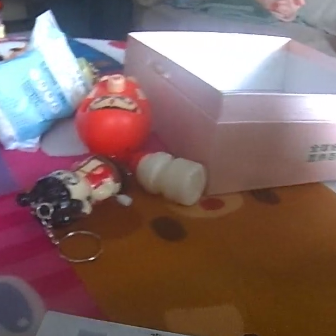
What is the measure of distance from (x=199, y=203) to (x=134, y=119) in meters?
0.07

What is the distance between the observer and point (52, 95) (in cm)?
30.6

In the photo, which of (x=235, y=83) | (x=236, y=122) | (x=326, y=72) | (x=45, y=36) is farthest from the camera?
(x=235, y=83)

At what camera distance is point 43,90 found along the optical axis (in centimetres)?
30.0

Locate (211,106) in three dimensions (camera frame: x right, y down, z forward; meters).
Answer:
(0.026, -0.037, 0.243)

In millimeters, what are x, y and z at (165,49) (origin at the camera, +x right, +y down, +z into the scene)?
(0, -121, 402)

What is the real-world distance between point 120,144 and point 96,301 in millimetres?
118

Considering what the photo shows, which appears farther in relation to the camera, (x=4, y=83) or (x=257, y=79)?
(x=257, y=79)

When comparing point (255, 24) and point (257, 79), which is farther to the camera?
point (255, 24)

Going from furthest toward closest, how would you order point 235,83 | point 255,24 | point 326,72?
point 255,24
point 235,83
point 326,72

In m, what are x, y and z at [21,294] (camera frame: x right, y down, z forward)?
(-0.068, 0.058, 0.174)

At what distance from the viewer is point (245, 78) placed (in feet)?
1.47

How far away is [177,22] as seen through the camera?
1665 millimetres

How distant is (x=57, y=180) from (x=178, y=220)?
0.240ft

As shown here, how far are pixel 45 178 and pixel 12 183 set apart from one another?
0.06 m

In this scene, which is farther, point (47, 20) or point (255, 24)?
point (255, 24)

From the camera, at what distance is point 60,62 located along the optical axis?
32.3cm

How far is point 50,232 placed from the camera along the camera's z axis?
0.695 ft

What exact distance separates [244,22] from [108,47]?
3.380 ft

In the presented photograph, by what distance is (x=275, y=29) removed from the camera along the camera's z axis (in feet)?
4.59

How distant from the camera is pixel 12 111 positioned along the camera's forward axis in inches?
11.09

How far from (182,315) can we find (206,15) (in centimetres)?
155.2

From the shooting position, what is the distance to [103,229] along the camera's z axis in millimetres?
221
